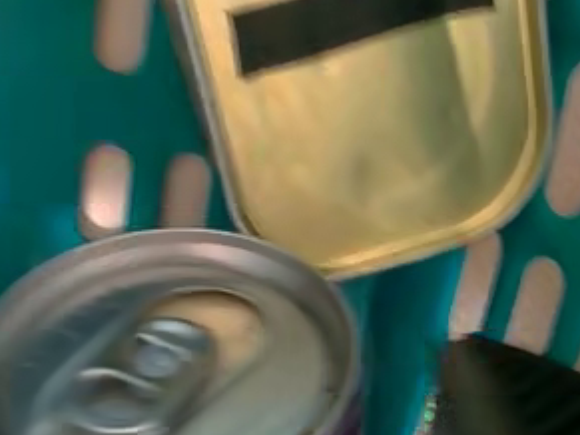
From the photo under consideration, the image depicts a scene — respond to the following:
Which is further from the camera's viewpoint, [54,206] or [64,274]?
[54,206]

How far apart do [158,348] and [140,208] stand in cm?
7.1

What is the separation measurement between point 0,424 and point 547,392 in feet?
0.238

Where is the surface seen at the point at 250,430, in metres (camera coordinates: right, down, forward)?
(-0.005, 0.027, 0.096)

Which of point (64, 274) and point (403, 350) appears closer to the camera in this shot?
point (64, 274)

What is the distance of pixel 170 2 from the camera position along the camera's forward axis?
0.128 metres

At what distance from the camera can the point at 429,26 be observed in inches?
4.96

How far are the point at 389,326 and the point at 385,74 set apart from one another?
6.8 centimetres

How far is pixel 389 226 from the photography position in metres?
0.132

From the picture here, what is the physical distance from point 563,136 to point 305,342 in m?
0.061

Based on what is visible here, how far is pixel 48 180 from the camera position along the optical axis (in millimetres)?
164

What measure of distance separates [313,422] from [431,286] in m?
0.071

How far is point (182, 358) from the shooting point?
104mm

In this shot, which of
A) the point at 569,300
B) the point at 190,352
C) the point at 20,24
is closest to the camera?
the point at 190,352

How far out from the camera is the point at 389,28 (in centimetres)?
12.5

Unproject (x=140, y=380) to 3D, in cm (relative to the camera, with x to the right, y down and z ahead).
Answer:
(-2.0, 2.1, 10.0)

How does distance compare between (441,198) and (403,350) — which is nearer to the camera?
(441,198)

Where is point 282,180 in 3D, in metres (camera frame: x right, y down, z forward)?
(-0.001, -0.006, 0.126)

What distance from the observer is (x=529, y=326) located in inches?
5.51

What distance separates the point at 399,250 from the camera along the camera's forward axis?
5.26 inches

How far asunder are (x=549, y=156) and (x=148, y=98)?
0.265 feet

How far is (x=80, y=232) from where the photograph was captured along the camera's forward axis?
0.555ft

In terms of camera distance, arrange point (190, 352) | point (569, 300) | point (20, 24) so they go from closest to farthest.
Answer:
point (190, 352)
point (569, 300)
point (20, 24)
